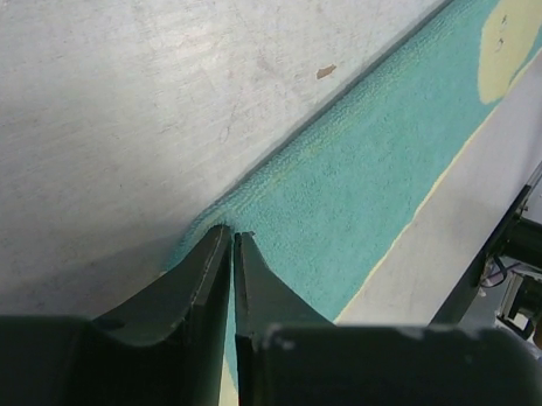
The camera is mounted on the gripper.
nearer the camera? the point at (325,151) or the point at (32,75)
Comparing the point at (325,151) with the point at (32,75), the nearer to the camera is the point at (32,75).
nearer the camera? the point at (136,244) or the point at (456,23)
Comparing the point at (136,244) with the point at (456,23), the nearer to the camera is the point at (136,244).
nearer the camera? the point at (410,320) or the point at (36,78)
Comparing the point at (410,320) with the point at (36,78), the nearer to the camera is the point at (36,78).
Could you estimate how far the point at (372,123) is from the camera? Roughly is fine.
The distance between the lens and the point at (372,123) is 20 cm.
